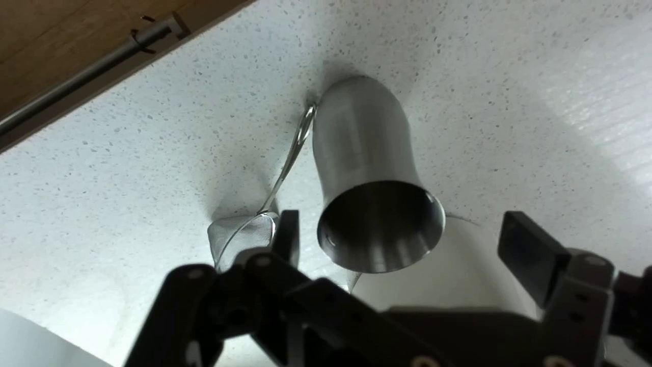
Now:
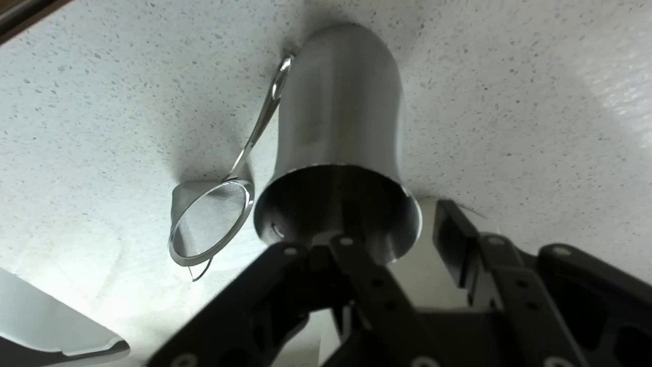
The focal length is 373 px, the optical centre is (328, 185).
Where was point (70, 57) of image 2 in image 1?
[125, 119]
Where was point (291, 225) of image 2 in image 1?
[338, 234]
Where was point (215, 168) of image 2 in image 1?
[245, 204]
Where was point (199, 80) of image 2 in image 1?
[235, 130]
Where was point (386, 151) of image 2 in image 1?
[412, 170]
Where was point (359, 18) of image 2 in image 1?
[367, 71]
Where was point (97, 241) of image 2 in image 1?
[130, 285]
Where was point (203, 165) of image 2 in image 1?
[235, 203]
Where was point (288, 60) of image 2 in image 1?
[311, 108]
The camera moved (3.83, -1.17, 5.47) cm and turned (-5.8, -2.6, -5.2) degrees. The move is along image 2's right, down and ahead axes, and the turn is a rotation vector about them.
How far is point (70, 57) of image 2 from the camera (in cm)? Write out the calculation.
Match in image 1: (125, 119)
Lens distortion: small
Without the rotation = (125, 119) rotated by (5.8, 2.6, 5.2) degrees = (150, 64)
Shift in x = 150 - 70 = 80 px
Pixels from centre = 150 - 328 = -178 px
Depth = (focal length × move right - pixels from centre × move ahead) / shift = (373 × 3.83 - (-178) × 5.47) / 80 = (1428.59 - (-973.66)) / 80 = 2402.25 / 80 = 30.0 cm
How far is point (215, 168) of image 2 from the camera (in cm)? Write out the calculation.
Match in image 1: (245, 204)
Lens distortion: small
Without the rotation = (245, 204) rotated by (5.8, 2.6, 5.2) degrees = (263, 159)
Shift in x = 263 - 215 = 48 px
Pixels from centre = 263 - 328 = -65 px
Depth = (focal length × move right - pixels from centre × move ahead) / shift = (373 × 3.83 - (-65) × 5.47) / 48 = (1428.59 - (-355.55)) / 48 = 1784.14 / 48 = 37.2 cm
